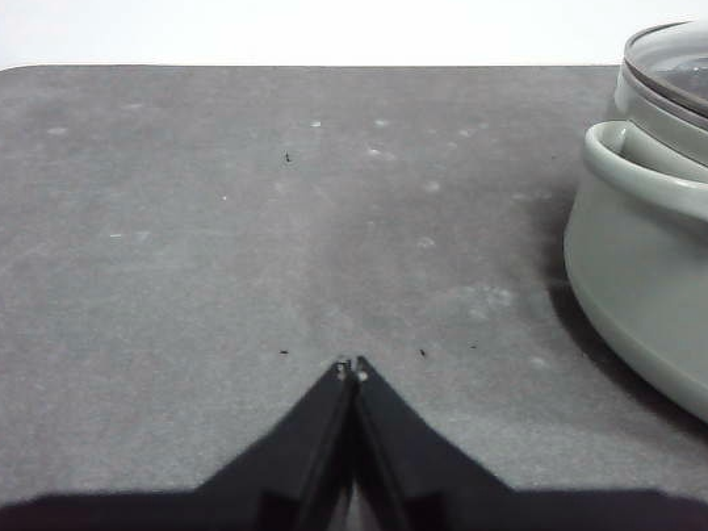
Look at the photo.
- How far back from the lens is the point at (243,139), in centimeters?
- 54.6 centimeters
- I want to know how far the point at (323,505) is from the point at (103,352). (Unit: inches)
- 9.8 inches
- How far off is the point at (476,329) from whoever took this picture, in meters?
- 0.333 meters
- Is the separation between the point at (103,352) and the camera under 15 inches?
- yes
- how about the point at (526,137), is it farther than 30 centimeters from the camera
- yes
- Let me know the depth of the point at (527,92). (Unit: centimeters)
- 67.2 centimeters
